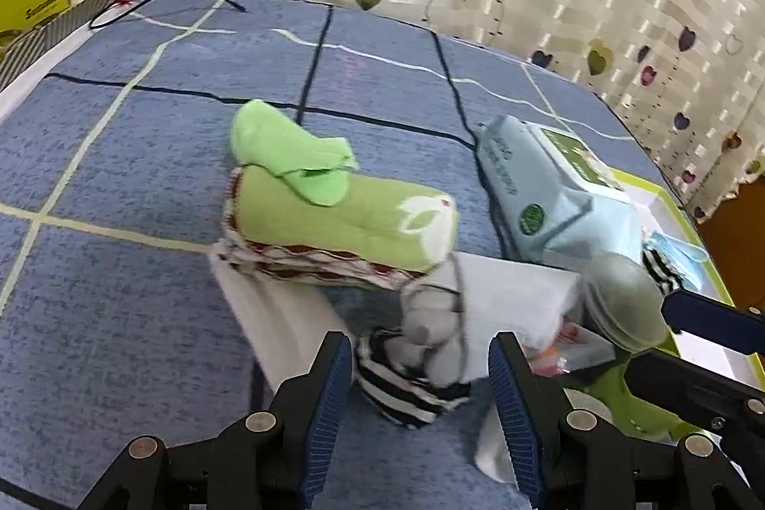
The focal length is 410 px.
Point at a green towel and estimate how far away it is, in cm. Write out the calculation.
Pixel: (394, 224)
Edges: (235, 213), (456, 230)
Size in pixels = √((456 − 235)² + (230 − 213)²) = 222 px
True size ≈ 10.7 cm
Depth = focal length × true size ÷ size in pixels = 410 × 10.7 ÷ 222 = 19.8 cm
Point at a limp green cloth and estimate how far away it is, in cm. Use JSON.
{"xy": [314, 165], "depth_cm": 18.6}
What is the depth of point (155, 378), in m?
0.16
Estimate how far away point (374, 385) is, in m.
0.17
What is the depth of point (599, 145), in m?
0.52
